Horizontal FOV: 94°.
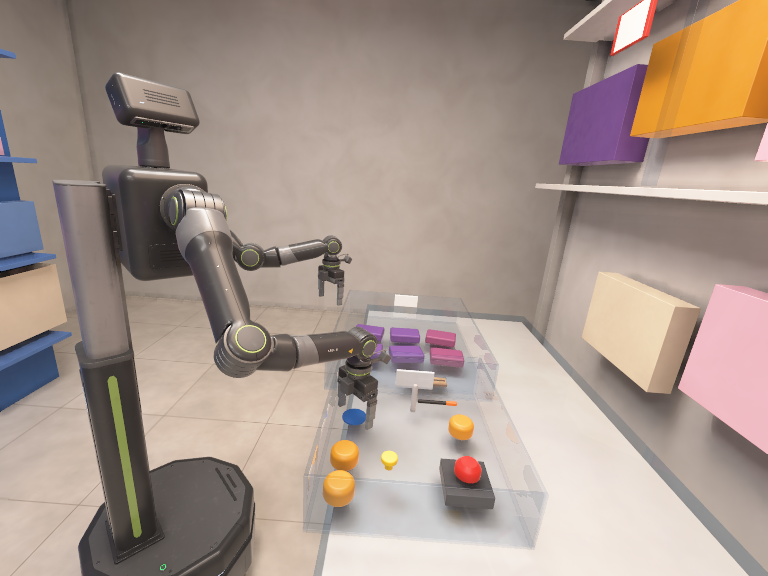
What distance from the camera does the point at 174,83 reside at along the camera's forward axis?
324.7cm

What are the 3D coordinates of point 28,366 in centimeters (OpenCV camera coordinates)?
(-214.3, 47.3, 215.5)

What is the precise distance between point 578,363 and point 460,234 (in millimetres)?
2028

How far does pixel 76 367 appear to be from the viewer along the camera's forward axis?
8.157 feet

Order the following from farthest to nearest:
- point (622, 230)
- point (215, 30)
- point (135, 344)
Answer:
point (215, 30) → point (135, 344) → point (622, 230)

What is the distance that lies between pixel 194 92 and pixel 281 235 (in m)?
1.475

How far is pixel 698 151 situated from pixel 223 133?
3500 millimetres

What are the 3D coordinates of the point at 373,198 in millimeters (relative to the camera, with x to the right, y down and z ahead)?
(-103, -877, 3505)

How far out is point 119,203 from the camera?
2.746 ft

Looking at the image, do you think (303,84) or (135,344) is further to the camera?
(303,84)

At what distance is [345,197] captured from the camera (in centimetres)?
350.8

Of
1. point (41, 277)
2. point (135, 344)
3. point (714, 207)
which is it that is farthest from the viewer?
point (135, 344)

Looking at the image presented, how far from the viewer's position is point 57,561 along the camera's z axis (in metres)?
1.299

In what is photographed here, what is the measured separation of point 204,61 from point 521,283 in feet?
12.000

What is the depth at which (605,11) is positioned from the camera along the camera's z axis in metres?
1.444

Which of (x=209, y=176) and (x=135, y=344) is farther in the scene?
(x=209, y=176)

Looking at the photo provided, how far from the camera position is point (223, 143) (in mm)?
3387

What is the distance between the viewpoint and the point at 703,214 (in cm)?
114.2

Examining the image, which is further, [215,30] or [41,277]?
[215,30]

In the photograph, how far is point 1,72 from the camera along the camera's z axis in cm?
262.4

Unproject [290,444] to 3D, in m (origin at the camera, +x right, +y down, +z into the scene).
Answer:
(-0.507, 0.848, 1.937)

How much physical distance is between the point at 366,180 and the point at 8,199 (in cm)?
247.5

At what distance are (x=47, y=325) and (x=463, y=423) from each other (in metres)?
2.562
